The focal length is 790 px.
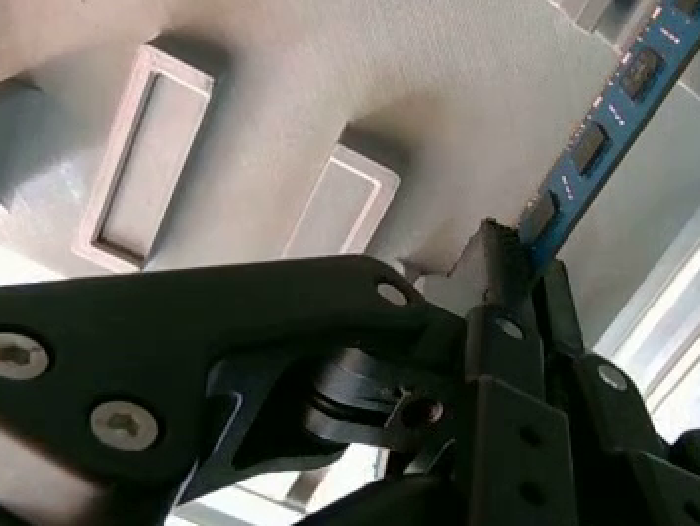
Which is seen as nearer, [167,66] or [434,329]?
[434,329]

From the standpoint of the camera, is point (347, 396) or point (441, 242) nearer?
point (347, 396)

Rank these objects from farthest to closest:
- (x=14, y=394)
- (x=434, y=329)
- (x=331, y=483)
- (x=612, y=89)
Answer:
(x=331, y=483) → (x=612, y=89) → (x=434, y=329) → (x=14, y=394)

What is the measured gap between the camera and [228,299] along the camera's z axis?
10.3cm

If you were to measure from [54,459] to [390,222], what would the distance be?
0.143 meters

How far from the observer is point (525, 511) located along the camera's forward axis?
0.078m

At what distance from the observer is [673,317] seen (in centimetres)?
21.6

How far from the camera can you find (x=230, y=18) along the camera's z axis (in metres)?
0.189

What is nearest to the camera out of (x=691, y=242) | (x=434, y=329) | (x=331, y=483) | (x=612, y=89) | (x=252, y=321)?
(x=252, y=321)

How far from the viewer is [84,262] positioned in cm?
22.3

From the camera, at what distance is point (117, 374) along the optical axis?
0.084m

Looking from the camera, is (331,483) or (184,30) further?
(331,483)

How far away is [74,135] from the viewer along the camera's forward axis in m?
0.207

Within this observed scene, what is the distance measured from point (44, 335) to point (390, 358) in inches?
1.80

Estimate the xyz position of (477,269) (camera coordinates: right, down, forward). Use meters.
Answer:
(0.025, 0.001, 0.150)

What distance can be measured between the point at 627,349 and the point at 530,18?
9.9 cm

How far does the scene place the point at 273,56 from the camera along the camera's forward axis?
0.630 feet

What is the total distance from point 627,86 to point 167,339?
10.3 centimetres

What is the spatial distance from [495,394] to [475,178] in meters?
0.110

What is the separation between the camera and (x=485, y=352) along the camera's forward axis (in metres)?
0.110

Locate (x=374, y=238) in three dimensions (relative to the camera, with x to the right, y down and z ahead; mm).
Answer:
(7, -6, 209)

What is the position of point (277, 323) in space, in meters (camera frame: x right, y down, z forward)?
(-0.009, 0.008, 0.102)

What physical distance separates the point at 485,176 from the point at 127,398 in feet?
0.442
